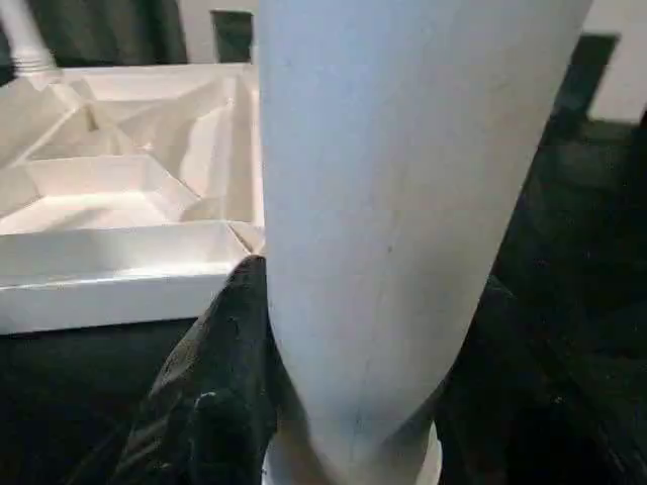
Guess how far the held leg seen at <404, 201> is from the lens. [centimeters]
Roughly 4.9 centimeters from the viewpoint.
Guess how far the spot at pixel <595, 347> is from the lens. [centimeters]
Roughly 22.5 centimeters from the viewpoint.
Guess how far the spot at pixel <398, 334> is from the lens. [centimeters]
Roughly 6.0 centimeters from the viewpoint.
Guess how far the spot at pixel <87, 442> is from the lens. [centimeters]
Roughly 17.6 centimeters from the viewpoint.
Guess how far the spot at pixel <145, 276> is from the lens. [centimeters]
Roughly 23.5 centimeters from the viewpoint.
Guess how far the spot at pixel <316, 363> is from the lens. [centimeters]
Roughly 6.6 centimeters from the viewpoint.
